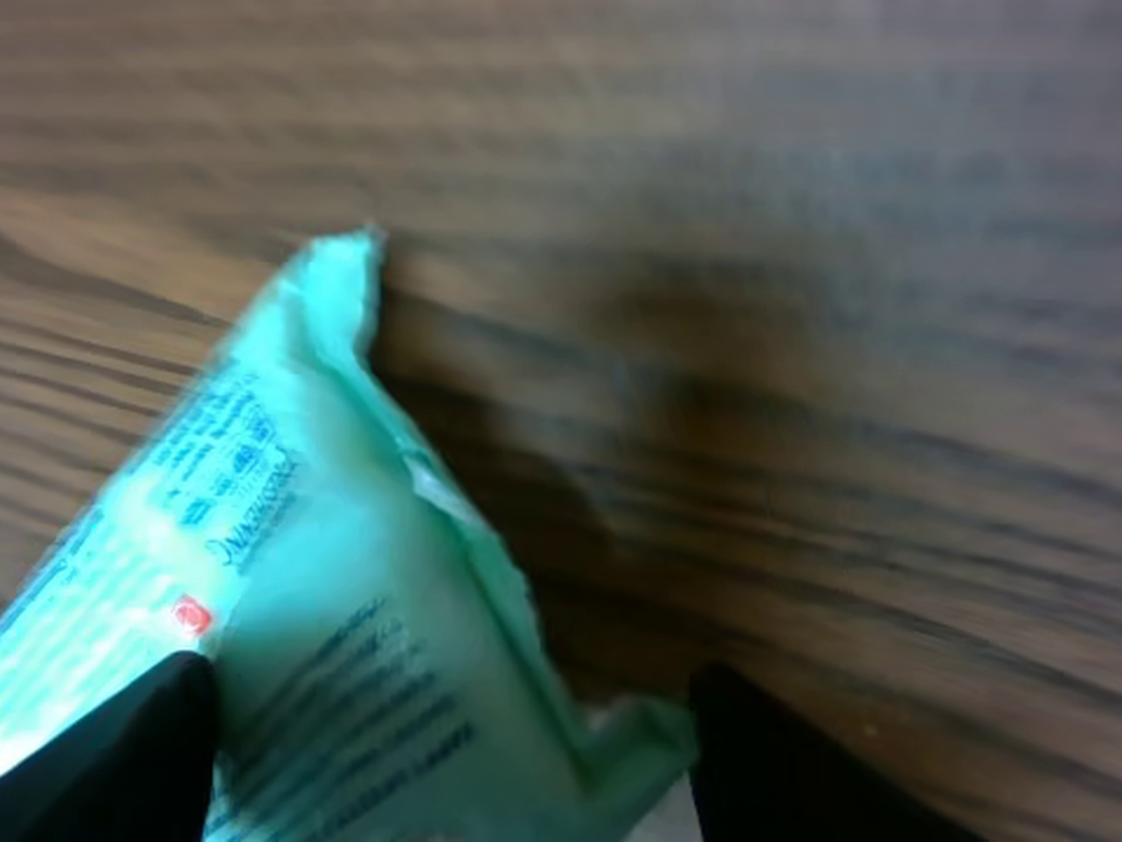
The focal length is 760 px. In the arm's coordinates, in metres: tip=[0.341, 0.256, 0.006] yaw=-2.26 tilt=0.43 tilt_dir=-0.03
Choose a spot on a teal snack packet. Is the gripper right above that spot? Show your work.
Teal snack packet: at (358, 550)
Where the gripper would land: (485, 652)
Gap right in the picture ≈ -0.009 m
Gap up in the picture ≈ 0.020 m
Picture right, in the arm's axes = (cos(yaw), sin(yaw)) = (cos(-2.26), sin(-2.26)) = (-0.636, -0.772)
Picture up, in the arm's axes = (-sin(yaw), cos(yaw)) = (0.772, -0.636)
Move = gap right * picture right + gap up * picture up = -0.009 * (-0.636, -0.772) + 0.020 * (0.772, -0.636) = (0.021, -0.006) m
Goal = tip + move = (0.341, 0.256) + (0.021, -0.006) = (0.362, 0.250) m
Length of the move = sqrt(0.021^2 + (-0.006)^2) = 0.022 m
Lined up (within 0.02 m)? 0.022 >= 0.02, so no
